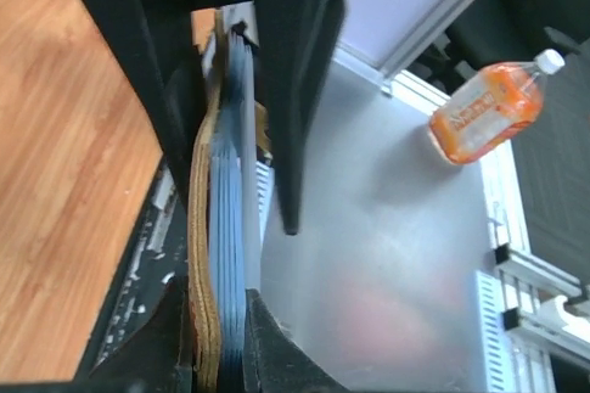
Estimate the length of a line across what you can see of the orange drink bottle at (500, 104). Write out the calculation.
Physical size: about 10.5 cm
Endpoints: (477, 73), (521, 131)
Apparent size = sqrt((521 - 477)^2 + (131 - 73)^2) = 73 px
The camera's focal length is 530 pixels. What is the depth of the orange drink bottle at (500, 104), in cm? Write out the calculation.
Depth = focal length * physical size / apparent size = 530 * 10.5 / 73 = 76.2 cm
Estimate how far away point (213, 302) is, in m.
0.101
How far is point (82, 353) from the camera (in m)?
0.451
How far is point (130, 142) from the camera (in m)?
0.581
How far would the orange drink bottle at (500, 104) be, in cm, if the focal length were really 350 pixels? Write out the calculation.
Depth = focal length * physical size / apparent size = 350 * 10.5 / 73 = 50.3 cm
